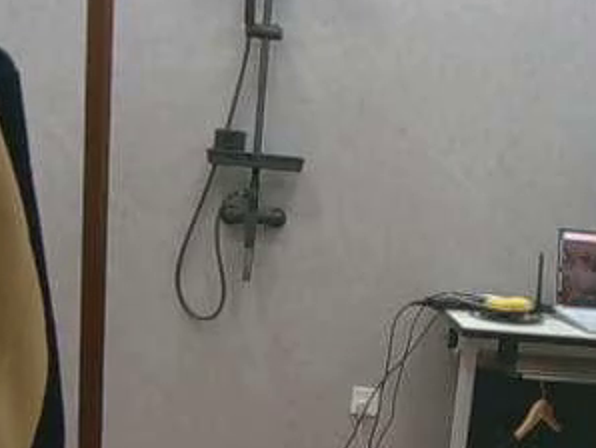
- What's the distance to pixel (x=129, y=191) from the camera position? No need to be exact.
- 246 cm
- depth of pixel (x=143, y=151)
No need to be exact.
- 246 cm
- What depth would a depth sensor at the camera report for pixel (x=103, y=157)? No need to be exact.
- 165 cm
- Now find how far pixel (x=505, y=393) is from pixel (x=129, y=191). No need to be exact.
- 129 cm
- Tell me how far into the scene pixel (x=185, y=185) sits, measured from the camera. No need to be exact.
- 246 cm
